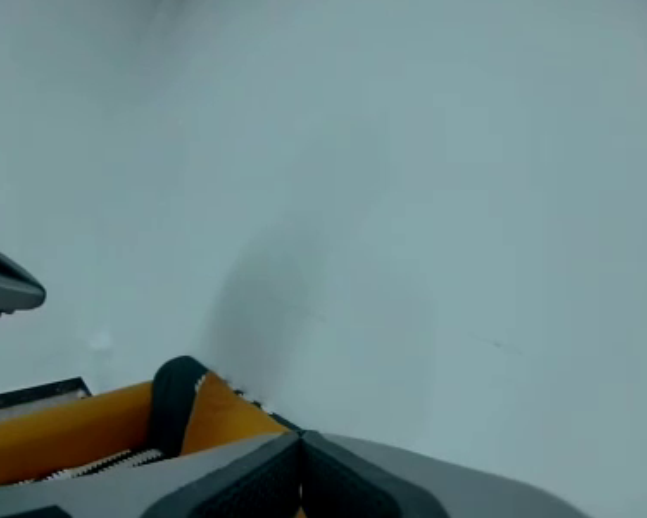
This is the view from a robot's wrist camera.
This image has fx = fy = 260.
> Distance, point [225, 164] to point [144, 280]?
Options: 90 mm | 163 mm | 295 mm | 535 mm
535 mm
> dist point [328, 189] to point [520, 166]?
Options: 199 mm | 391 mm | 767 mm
391 mm
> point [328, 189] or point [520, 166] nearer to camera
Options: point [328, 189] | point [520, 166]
point [520, 166]
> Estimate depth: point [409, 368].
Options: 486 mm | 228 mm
486 mm
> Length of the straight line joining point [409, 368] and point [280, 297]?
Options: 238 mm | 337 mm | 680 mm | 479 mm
337 mm
